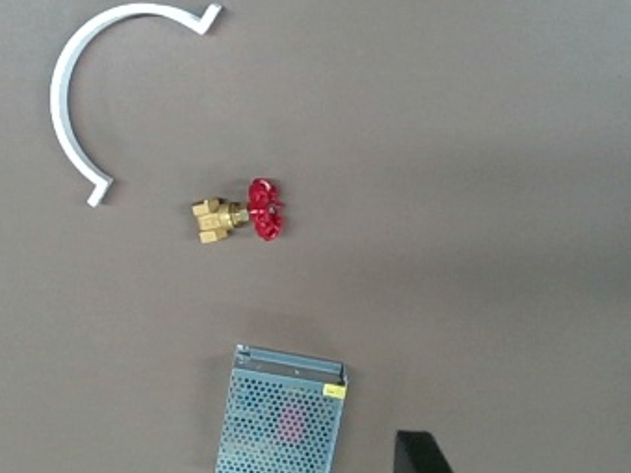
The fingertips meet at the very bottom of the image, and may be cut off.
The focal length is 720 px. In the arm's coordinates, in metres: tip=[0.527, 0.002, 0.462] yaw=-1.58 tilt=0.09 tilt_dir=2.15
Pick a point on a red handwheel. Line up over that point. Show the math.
Red handwheel: at (264, 191)
Where the gripper would land: (255, 201)
Error right in the image ~ 0.007 m
Error up in the image ~ 0.006 m
Image right, in the arm's axes = (cos(yaw), sin(yaw)) = (cos(-1.58), sin(-1.58)) = (-0.009, -1.000)
Image up, in the arm's axes = (-sin(yaw), cos(yaw)) = (1.000, -0.009)
Move = error right * image right + error up * image up = 0.007 * (-0.009, -1.000) + 0.006 * (1.000, -0.009) = (0.006, -0.007) m
Target = tip + move = (0.527, 0.002) + (0.006, -0.007) = (0.533, -0.005) m
Length of the move = sqrt(0.006**2 + (-0.007)**2) = 0.009 m
Lined up before the move (within 0.02 m)? 0.009 < 0.02, so yes
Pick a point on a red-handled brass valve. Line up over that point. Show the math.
Red-handled brass valve: at (218, 217)
Where the gripper would land: (255, 201)
Error right in the image ~ -0.033 m
Error up in the image ~ -0.017 m
Image right, in the arm's axes = (cos(yaw), sin(yaw)) = (cos(-1.58), sin(-1.58)) = (-0.009, -1.000)
Image up, in the arm's axes = (-sin(yaw), cos(yaw)) = (1.000, -0.009)
Move = error right * image right + error up * image up = -0.033 * (-0.009, -1.000) + (-0.017) * (1.000, -0.009) = (-0.017, 0.033) m
Target = tip + move = (0.527, 0.002) + (-0.017, 0.033) = (0.510, 0.035) m
Length of the move = sqrt((-0.017)**2 + 0.033**2) = 0.037 m
Lined up before the move (within 0.02 m)? 0.037 >= 0.02, so no
